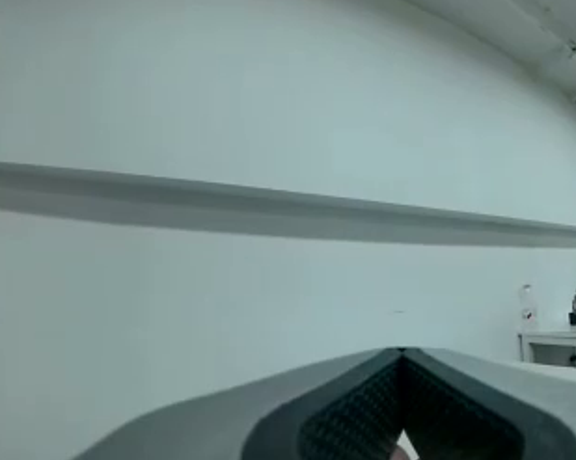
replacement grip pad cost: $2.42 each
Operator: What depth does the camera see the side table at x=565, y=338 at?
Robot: 35 inches
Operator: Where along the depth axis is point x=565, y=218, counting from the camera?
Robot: 51 inches
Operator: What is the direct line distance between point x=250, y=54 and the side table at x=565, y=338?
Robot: 81 inches
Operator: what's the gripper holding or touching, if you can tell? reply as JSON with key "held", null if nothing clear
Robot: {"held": null}
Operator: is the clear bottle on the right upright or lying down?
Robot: upright
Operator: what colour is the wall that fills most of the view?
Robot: white or pale grey
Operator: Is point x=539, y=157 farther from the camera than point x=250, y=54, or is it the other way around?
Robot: point x=539, y=157
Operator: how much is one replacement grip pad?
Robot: $2.42
